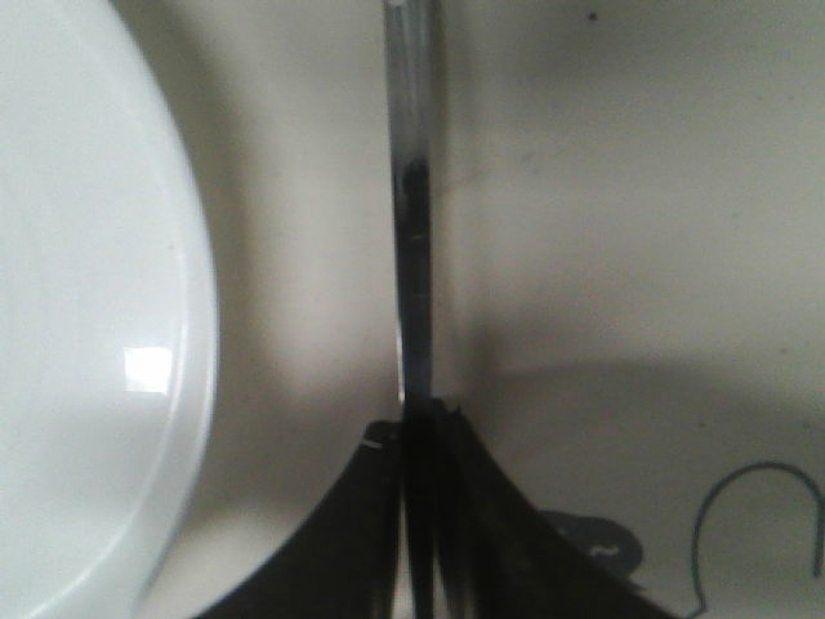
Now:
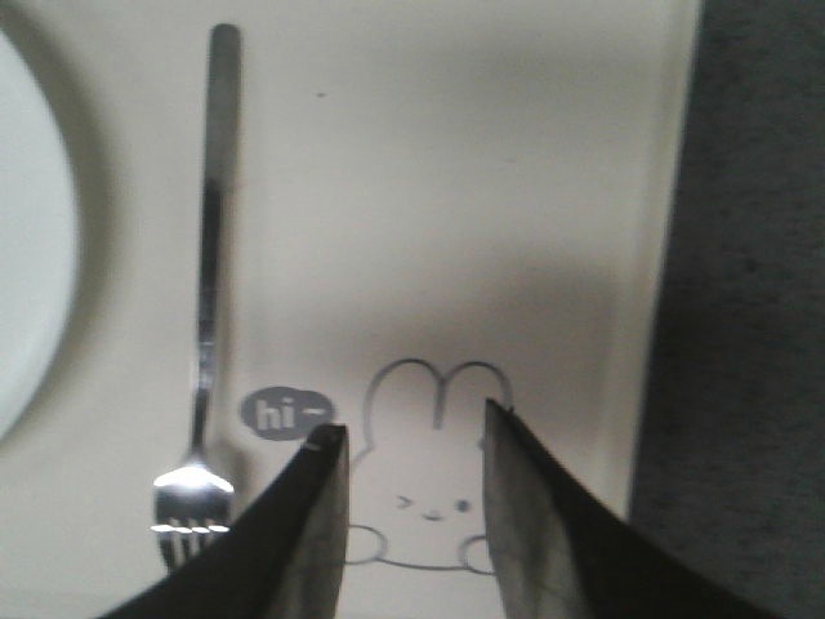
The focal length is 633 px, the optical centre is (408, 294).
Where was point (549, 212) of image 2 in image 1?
out of view
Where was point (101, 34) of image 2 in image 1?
out of view
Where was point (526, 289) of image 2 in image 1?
out of view
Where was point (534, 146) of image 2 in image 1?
out of view
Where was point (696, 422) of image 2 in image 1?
out of view
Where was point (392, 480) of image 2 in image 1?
out of view
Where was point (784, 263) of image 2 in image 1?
out of view
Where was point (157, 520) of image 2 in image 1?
out of view
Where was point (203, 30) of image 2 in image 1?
out of view
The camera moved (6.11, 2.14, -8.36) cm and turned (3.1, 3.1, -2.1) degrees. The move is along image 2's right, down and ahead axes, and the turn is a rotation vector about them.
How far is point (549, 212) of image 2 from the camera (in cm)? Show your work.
Match in image 1: out of view, so can't triangulate
Depth ≈ 20.8 cm
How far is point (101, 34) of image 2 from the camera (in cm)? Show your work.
Match in image 1: out of view, so can't triangulate
Depth ≈ 20.4 cm
